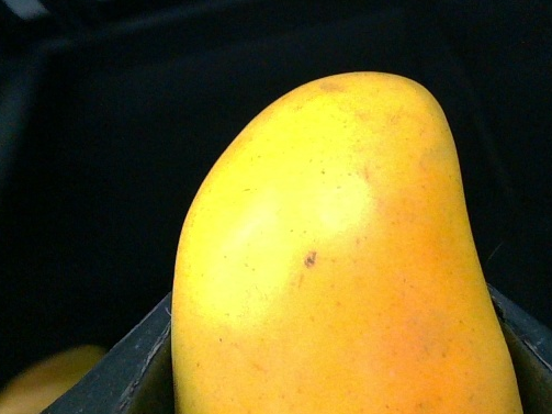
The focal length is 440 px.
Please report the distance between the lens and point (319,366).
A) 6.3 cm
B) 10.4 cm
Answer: A
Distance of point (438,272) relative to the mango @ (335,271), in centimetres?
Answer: 1.7 cm
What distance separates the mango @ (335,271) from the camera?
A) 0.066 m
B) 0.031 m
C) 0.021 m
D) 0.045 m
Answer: A
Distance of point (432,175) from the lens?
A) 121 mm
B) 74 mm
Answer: B
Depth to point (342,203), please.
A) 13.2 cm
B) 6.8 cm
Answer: B
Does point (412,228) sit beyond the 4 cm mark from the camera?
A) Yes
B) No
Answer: A
